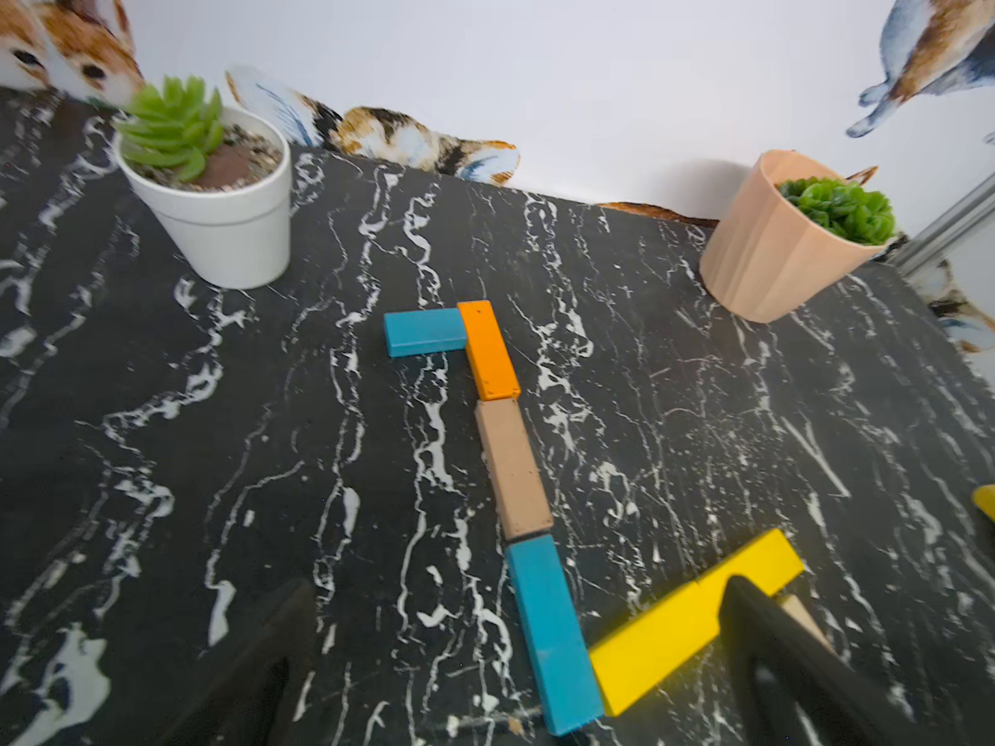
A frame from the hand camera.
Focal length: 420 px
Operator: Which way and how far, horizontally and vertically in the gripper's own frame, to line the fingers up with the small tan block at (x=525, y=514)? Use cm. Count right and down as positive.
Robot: [0.4, 11.4]
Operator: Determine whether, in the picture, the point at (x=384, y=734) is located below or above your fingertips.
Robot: below
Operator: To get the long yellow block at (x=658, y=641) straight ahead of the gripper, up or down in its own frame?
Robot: down
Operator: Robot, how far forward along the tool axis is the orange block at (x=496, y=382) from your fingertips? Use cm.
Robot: 21.5
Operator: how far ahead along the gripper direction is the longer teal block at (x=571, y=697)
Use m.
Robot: 0.060
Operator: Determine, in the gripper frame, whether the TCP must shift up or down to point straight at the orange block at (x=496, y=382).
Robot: down
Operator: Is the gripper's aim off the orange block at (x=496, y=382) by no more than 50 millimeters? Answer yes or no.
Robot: no
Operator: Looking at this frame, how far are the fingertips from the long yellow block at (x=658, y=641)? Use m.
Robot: 0.202
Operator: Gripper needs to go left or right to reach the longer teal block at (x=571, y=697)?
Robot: right
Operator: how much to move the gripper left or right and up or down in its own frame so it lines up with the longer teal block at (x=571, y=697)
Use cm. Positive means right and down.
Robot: [2.8, 16.0]
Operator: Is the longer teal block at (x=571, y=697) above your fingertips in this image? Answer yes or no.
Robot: no
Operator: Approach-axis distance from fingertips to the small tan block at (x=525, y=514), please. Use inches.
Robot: 5.4
